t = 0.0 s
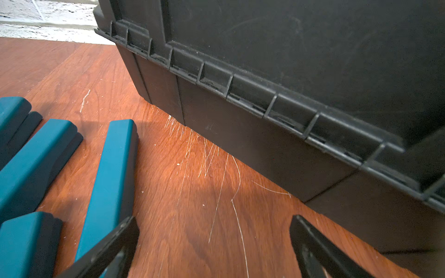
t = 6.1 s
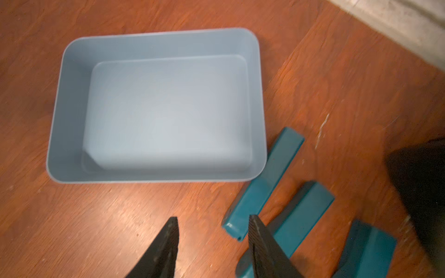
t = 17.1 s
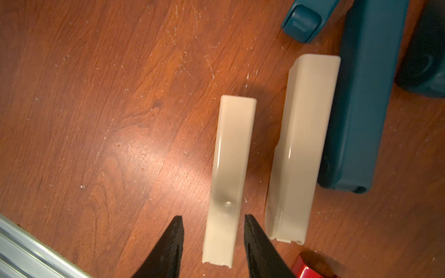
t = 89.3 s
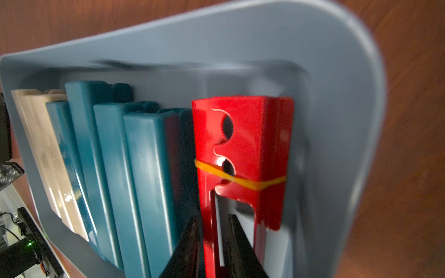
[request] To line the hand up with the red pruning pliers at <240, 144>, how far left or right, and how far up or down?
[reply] right by 1.0 centimeters, up by 5.4 centimeters
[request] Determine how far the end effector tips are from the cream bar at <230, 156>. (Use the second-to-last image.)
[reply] about 4.4 centimeters
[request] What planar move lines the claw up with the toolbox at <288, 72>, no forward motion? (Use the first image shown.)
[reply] right by 4.0 centimeters, up by 7.9 centimeters
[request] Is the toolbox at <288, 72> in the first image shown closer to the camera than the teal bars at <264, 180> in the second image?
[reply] yes
